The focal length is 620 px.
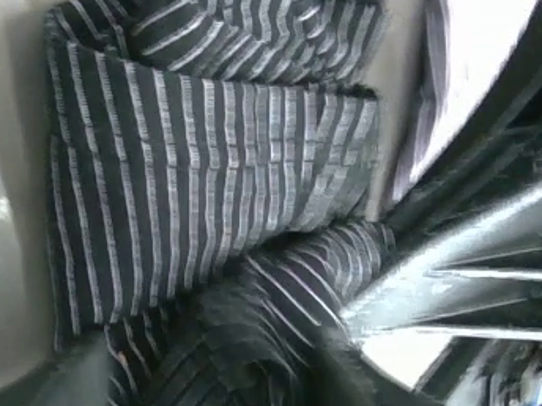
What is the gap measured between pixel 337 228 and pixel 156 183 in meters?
0.058

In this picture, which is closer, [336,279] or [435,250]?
[336,279]

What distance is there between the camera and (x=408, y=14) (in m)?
0.250

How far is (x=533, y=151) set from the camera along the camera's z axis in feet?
0.576

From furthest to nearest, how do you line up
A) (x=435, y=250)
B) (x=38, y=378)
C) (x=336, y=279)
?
(x=435, y=250) > (x=336, y=279) > (x=38, y=378)

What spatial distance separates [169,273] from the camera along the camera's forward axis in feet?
0.450

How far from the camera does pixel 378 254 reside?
0.179m

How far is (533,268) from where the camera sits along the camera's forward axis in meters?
0.189

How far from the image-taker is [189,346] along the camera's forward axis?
132 millimetres

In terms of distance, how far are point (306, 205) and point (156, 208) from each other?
0.141ft

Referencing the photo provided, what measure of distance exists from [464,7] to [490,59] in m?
0.044

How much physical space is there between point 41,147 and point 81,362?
0.156ft

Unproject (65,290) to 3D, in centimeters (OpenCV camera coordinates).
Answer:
(-4.6, 1.9, 13.2)

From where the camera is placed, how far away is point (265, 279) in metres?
0.144

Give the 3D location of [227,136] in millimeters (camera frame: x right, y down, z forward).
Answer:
(-10, -14, 137)

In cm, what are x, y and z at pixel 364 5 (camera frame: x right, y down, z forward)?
(2.3, -4.9, 16.4)

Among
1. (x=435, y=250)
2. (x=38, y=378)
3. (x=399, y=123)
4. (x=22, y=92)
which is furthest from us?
(x=399, y=123)

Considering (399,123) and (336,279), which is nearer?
(336,279)

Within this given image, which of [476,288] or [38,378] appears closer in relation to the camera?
[38,378]

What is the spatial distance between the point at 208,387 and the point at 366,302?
67mm

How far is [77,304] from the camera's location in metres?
0.132

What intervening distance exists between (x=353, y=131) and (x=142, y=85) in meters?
0.065

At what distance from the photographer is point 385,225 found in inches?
7.51
